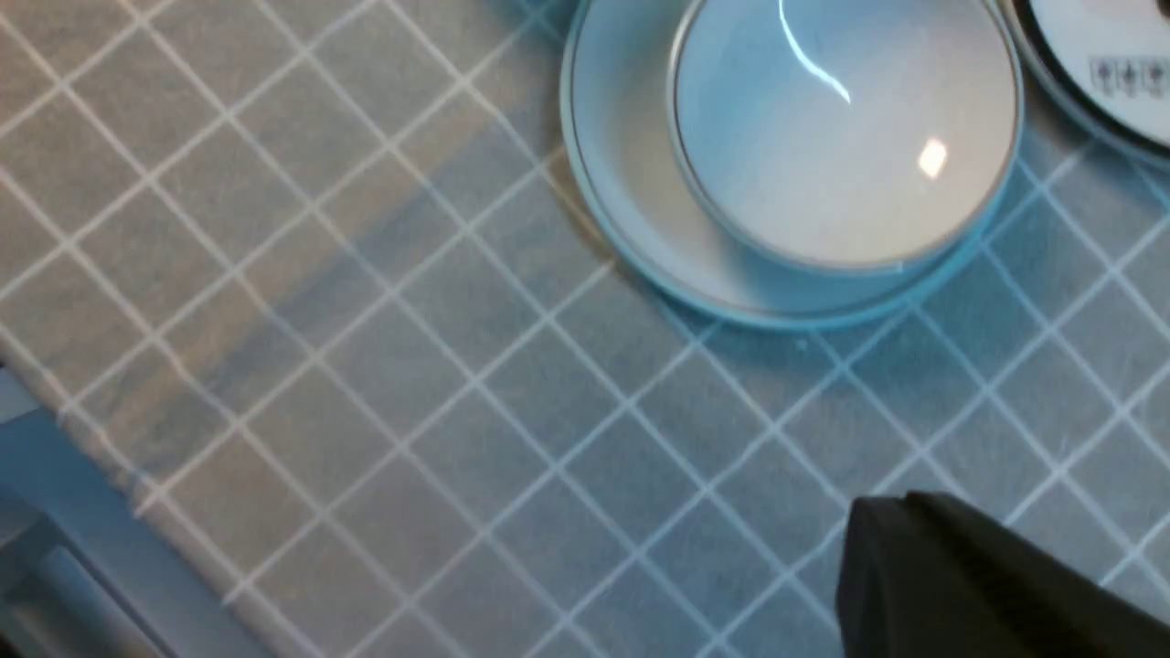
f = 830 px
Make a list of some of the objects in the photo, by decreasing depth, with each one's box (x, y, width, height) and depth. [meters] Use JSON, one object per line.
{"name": "white plate with black rim", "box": [561, 0, 462, 329], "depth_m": 0.330}
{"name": "white bowl", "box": [667, 0, 357, 273], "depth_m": 0.329}

